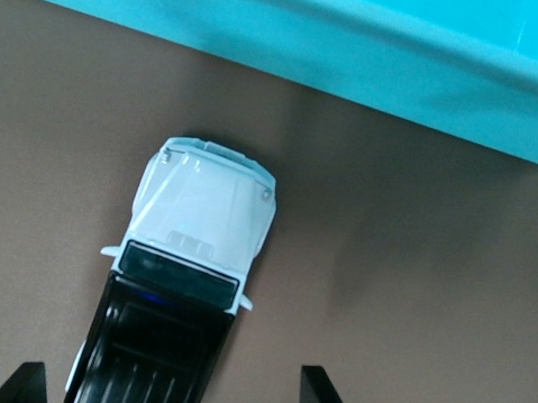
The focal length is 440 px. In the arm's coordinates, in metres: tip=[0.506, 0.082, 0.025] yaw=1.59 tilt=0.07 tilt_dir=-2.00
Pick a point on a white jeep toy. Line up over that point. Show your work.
White jeep toy: at (170, 338)
Going straight down, the gripper lands at: (177, 374)
Offset right in the picture ≈ -0.001 m
Offset up in the picture ≈ 0.018 m
Picture right, in the arm's axes = (cos(yaw), sin(yaw)) = (cos(1.59), sin(1.59)) = (-0.019, 1.000)
Picture up, in the arm's axes = (-sin(yaw), cos(yaw)) = (-1.000, -0.019)
Move = offset right × picture right + offset up × picture up = -0.001 × (-0.019, 1.000) + 0.018 × (-1.000, -0.019) = (-0.018, -0.001) m
Goal = tip + move = (0.506, 0.082) + (-0.018, -0.001) = (0.488, 0.081) m
Length of the move = √((-0.018)² + (-0.001)²) = 0.018 m
Lined up already (within 0.02 m)? 0.018 < 0.02, so yes
